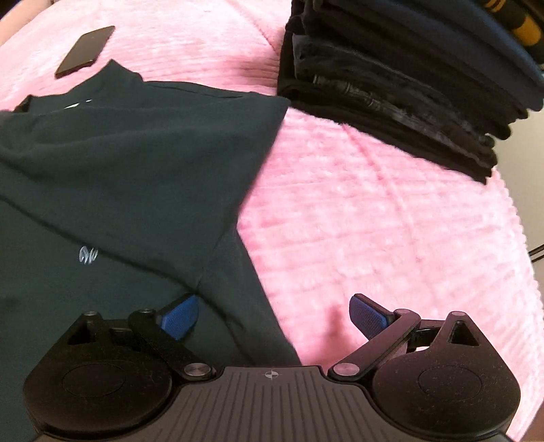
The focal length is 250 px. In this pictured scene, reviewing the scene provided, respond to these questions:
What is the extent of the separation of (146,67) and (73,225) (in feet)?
0.754

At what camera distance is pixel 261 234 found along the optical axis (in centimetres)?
18.4

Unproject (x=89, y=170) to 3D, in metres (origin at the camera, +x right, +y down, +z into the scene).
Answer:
(-0.136, -0.053, 0.152)

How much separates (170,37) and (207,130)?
0.266 metres

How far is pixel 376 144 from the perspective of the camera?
0.812 feet

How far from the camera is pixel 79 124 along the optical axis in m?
0.168

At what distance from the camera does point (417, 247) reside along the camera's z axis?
20.7 centimetres

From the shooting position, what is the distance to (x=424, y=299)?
7.40 inches

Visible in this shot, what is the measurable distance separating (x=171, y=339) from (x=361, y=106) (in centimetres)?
27.0

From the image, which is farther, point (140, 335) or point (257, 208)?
point (257, 208)

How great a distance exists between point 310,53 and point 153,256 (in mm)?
238

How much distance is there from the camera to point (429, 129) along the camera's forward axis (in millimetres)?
243

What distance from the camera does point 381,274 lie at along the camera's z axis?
189mm

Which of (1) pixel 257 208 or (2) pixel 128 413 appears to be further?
(1) pixel 257 208

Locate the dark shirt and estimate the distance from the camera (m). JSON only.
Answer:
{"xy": [119, 163], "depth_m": 0.160}

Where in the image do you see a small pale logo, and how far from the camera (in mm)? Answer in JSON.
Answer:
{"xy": [87, 255], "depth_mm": 145}

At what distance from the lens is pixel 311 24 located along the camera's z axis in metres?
0.171

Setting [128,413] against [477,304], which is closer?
[128,413]

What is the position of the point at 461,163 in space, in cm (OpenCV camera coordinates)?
(26.8, -11.0, 27.1)
